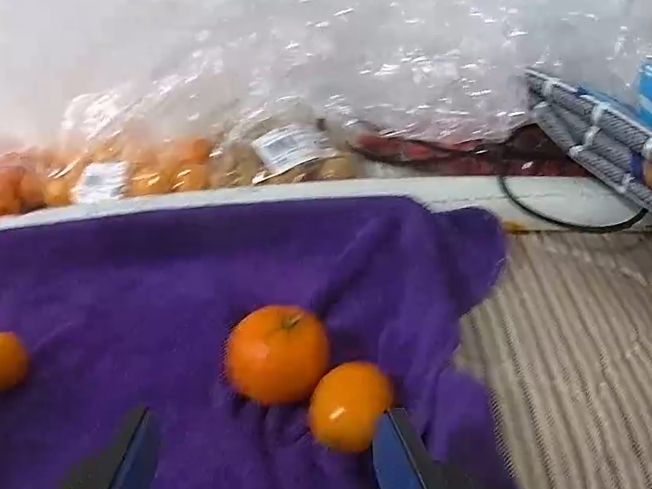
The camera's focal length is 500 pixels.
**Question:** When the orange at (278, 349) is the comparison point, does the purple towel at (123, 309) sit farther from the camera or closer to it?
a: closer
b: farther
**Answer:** b

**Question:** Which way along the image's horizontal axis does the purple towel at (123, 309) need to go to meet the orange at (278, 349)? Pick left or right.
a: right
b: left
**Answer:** a

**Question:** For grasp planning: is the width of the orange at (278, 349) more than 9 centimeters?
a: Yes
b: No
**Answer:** b

